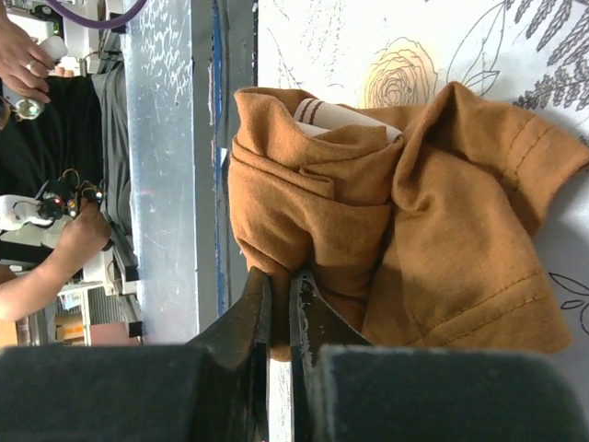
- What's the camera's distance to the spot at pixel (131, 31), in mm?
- 600 mm.
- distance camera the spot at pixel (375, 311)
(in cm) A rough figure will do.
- 12 cm.
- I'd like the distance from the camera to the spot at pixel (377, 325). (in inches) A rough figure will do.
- 5 in.
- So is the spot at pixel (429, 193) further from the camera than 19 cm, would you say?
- Nope.
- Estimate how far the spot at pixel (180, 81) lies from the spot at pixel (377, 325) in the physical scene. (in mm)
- 325 mm.
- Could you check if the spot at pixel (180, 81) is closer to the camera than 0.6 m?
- Yep.
